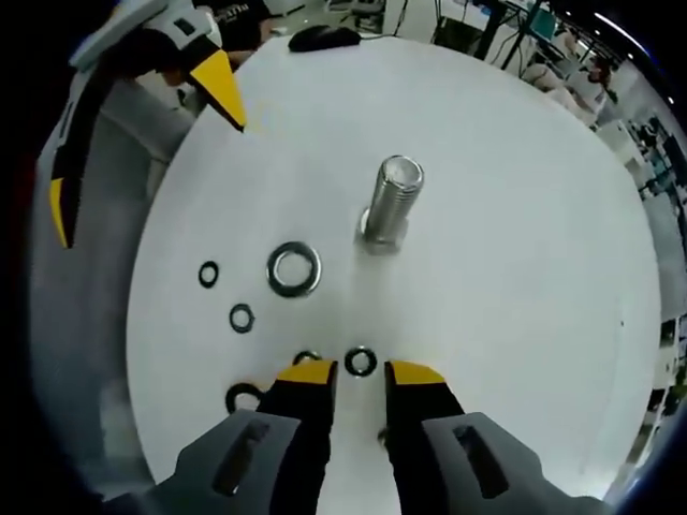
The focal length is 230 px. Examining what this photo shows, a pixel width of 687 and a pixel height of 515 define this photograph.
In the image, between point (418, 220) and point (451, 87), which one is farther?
point (451, 87)

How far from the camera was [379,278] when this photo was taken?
0.139m

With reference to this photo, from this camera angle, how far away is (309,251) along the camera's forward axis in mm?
141

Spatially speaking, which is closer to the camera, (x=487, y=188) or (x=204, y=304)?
(x=204, y=304)

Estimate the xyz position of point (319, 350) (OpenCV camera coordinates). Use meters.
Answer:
(-0.019, 0.052, 0.127)

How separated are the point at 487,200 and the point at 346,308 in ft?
0.462

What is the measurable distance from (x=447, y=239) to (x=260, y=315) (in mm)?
133

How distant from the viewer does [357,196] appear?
0.153 meters

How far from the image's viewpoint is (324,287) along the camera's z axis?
13.7 centimetres

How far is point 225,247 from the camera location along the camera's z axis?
0.464 ft

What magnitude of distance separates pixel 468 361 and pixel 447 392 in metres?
0.074

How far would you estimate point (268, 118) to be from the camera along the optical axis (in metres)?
0.174

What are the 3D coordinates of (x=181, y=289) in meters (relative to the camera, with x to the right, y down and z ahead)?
(-0.124, 0.019, 0.133)

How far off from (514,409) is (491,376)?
4.7 cm

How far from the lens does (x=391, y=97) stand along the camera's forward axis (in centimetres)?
18.6

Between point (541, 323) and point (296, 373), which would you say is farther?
point (541, 323)

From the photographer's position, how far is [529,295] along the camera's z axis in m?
0.139

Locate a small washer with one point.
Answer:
(362, 362)
